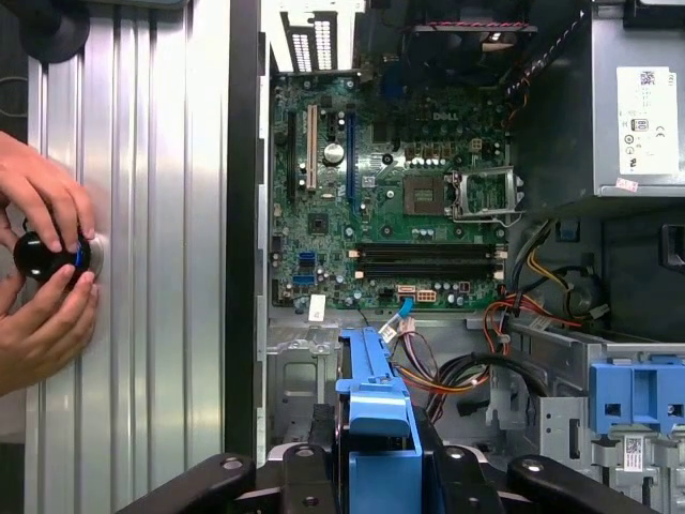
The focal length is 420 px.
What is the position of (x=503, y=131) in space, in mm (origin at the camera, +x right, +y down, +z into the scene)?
(169, -138, 442)

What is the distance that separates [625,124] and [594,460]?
24.0cm

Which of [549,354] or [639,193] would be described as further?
[549,354]

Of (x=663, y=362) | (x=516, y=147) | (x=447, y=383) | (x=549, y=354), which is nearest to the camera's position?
(x=663, y=362)

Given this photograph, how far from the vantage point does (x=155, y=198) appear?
456 millimetres

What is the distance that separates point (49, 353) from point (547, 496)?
1.541 ft

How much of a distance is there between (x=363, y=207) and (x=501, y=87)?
0.635 feet

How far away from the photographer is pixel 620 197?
302 millimetres

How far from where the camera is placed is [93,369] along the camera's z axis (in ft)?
1.488

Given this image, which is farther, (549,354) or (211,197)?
(211,197)

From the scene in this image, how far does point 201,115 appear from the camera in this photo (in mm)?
457

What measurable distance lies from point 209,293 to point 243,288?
18.8cm

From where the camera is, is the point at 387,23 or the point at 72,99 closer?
the point at 387,23

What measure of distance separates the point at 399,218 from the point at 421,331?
12.0 cm

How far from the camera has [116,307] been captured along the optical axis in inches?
17.92

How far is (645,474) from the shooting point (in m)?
0.292

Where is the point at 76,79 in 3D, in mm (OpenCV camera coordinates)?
(-290, -200, 457)

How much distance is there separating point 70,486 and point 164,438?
0.372 feet

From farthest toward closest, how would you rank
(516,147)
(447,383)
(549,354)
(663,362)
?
(516,147) > (447,383) > (549,354) > (663,362)

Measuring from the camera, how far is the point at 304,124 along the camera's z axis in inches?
17.33

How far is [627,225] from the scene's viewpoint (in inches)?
16.03

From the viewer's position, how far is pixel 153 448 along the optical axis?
17.82 inches

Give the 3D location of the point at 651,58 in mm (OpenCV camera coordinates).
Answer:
(222, -147, 302)
